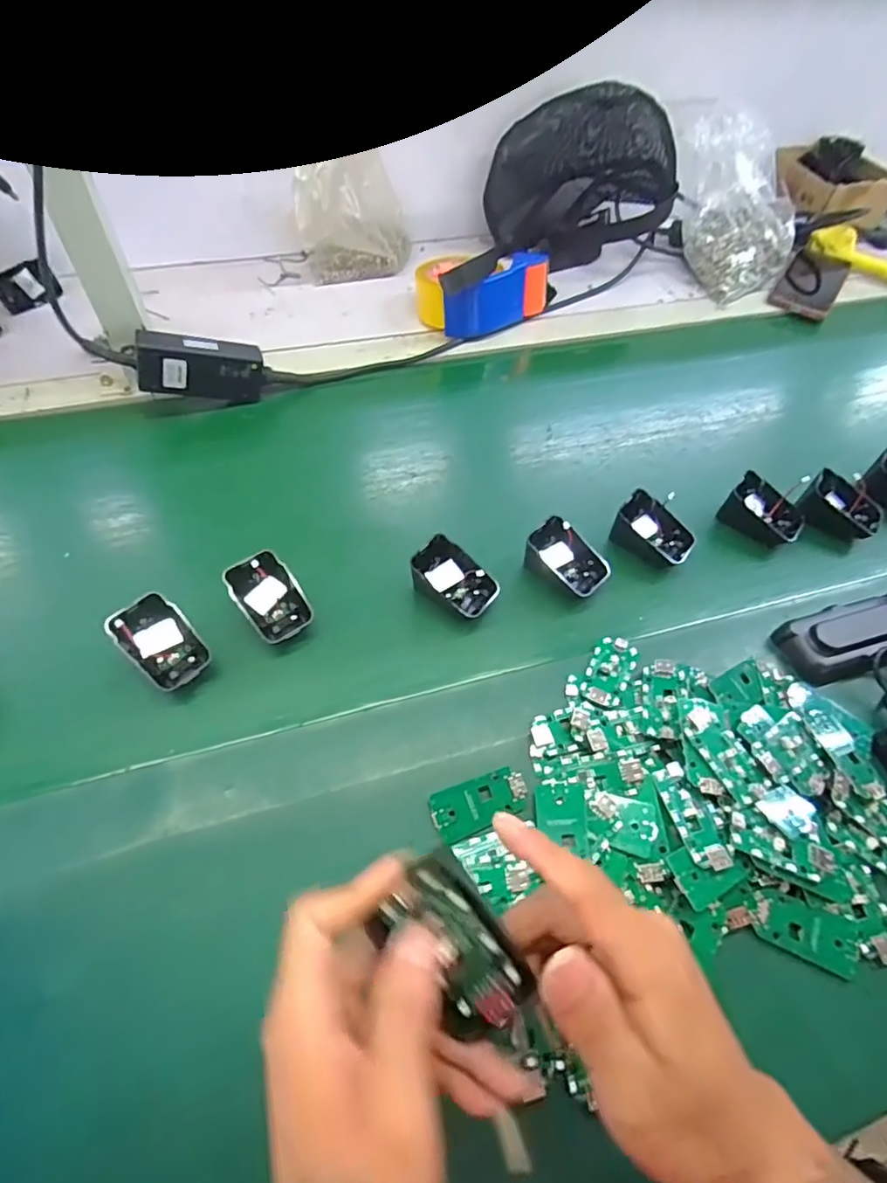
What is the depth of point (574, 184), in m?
0.680
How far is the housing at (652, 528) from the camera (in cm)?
49.6
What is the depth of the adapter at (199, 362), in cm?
56.3
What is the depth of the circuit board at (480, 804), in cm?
37.0
